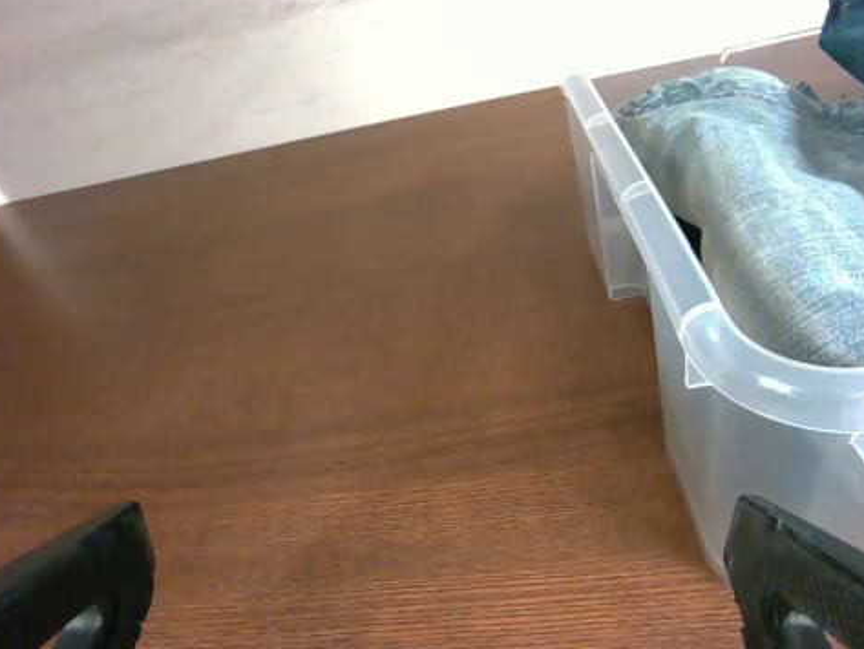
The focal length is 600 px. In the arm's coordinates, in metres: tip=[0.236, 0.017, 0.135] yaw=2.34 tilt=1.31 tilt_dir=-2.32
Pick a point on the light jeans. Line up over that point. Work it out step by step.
Light jeans: pixel (824, 229)
Spot straight below the gripper: below the image
Offset right in the image ≈ 0.120 m
Offset up in the image ≈ 0.117 m
Image right, in the arm's axes = (cos(yaw), sin(yaw)) = (cos(2.34), sin(2.34)) = (-0.696, 0.718)
Image up, in the arm's axes = (-sin(yaw), cos(yaw)) = (-0.718, -0.696)
Move = offset right · image right + offset up · image up = 0.120 · (-0.696, 0.718) + 0.117 · (-0.718, -0.696) = (-0.168, 0.005) m
Target = tip + move = (0.236, 0.017) + (-0.168, 0.005) = (0.068, 0.022) m
Distance to move = √((-0.168)² + 0.005²) = 0.168 m
Already lined up (within 0.02 m)? 0.168 ≥ 0.02, so no
